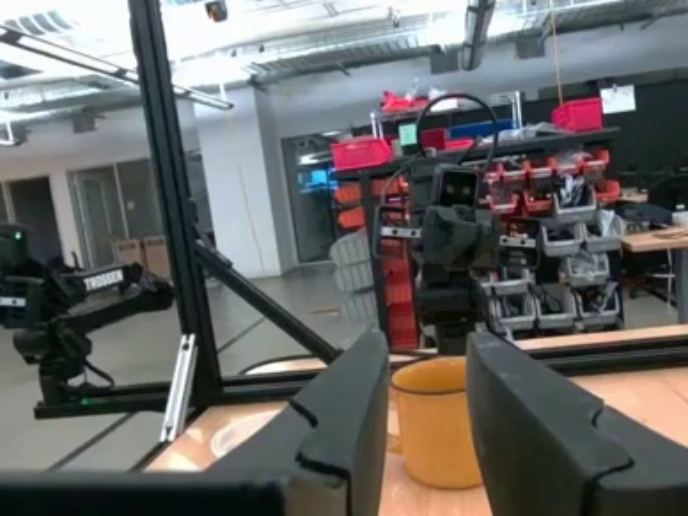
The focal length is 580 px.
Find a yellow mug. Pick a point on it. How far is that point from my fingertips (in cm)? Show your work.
Where the fingertips would meet: pixel (423, 355), depth ≈ 10.9 cm
Yellow mug: pixel (430, 424), depth ≈ 50.4 cm
Forward = object depth - fingertip depth = 50.4 - 10.9 = 39.5 cm
Right of the fingertips ≈ 4.4 cm
Down from the fingertips ≈ 12.8 cm
Straight-line distance = sqrt(forward^2 + right^2 + down^2) = sqrt(39.5^2 + 4.4^2 + 12.8^2) = 41.8 cm
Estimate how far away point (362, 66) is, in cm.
546.3
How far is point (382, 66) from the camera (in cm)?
548.3
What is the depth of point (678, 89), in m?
4.383
